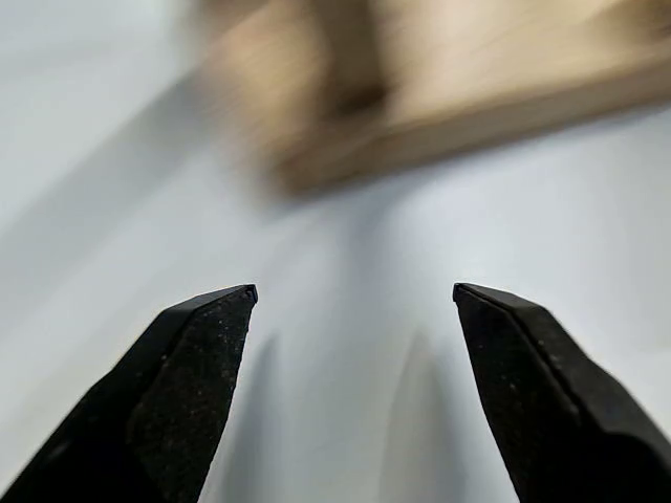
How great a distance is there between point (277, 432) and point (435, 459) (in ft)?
0.168

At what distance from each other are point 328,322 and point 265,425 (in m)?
0.040

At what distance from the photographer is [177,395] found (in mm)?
62

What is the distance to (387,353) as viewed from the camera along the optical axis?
0.370ft

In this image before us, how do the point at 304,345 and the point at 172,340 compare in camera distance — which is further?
the point at 304,345

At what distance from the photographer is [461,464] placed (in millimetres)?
98

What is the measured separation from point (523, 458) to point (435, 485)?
0.044 meters

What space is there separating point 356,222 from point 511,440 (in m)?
0.091

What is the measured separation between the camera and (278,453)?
0.336 feet

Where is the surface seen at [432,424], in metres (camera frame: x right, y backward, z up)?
(0.029, -0.103, -0.050)

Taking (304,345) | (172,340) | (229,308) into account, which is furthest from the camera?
(304,345)

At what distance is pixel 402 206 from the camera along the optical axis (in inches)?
5.29

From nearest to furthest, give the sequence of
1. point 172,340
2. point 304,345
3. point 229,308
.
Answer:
point 172,340, point 229,308, point 304,345

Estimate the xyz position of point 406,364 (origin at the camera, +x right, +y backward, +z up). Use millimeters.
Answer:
(22, -111, -32)

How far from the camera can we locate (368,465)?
100 millimetres

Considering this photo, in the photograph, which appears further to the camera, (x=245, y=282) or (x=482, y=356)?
(x=245, y=282)

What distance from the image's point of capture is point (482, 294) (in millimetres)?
83

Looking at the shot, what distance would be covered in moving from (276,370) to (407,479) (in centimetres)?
5.4

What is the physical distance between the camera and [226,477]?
100mm

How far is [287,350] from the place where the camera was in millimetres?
115

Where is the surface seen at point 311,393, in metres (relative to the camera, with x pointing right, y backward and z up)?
(-0.011, -0.109, -0.042)

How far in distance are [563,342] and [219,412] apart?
0.077 meters
